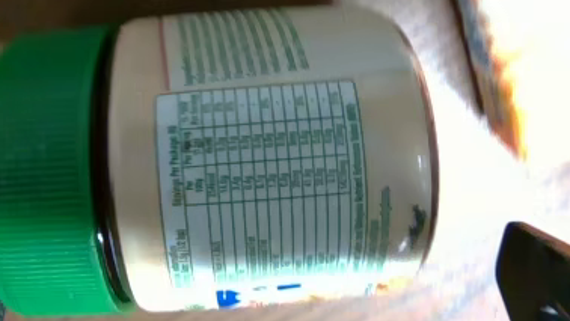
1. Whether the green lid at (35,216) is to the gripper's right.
no
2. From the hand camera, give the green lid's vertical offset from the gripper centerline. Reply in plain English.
0.016 meters up.
